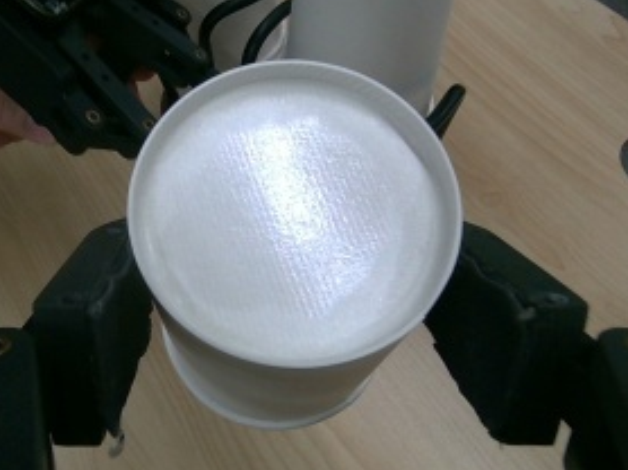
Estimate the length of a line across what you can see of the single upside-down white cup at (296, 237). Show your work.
True size ~ 5.4 cm
Endpoints: (152, 288), (457, 182)
Size in pixels = sqrt((457 - 152)**2 + (288 - 182)**2) = 323 px
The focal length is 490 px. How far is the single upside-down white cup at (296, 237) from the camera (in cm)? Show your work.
Depth = focal length * true size / size in pixels = 490 * 5.4 / 323 = 8.2 cm
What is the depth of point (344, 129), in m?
0.090
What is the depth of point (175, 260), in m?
0.082
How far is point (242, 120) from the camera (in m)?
0.091
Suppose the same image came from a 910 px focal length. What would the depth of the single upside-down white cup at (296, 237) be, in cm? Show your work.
Depth = focal length * true size / size in pixels = 910 * 5.4 / 323 = 15.2 cm
